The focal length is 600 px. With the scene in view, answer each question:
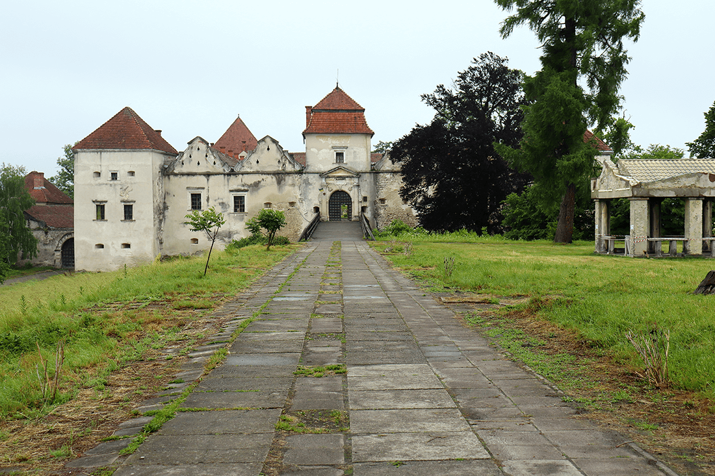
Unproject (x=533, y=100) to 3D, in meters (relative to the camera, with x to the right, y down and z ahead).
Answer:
(8.60, -6.72, 29.11)

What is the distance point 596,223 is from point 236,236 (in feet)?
82.3

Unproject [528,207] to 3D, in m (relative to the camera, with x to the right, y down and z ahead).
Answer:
(9.75, -1.74, 34.00)

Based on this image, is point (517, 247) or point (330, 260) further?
point (517, 247)

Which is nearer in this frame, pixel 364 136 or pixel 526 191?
pixel 526 191

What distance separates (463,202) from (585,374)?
2999cm

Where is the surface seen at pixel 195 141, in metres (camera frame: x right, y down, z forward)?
(-11.31, -6.76, 41.66)

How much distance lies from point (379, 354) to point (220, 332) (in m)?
2.45

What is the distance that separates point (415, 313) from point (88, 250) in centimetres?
3687

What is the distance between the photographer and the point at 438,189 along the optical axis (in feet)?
116

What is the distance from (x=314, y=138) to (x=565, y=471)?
128ft

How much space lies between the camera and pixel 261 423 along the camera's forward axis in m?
4.23

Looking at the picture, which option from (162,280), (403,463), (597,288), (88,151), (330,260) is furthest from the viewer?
(88,151)

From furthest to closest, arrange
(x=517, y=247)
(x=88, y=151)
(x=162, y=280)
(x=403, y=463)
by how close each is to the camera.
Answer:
(x=88, y=151) > (x=517, y=247) > (x=162, y=280) > (x=403, y=463)

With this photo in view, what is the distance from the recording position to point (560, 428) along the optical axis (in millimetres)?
4133

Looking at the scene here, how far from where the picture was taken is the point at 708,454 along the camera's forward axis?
12.0 ft

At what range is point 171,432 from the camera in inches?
160

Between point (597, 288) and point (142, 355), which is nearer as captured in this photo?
point (142, 355)

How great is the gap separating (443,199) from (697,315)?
2762cm

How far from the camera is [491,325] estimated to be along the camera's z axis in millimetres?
8172

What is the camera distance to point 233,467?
3465mm

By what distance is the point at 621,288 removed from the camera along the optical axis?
33.9 feet

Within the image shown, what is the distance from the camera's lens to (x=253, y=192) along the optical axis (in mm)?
41438
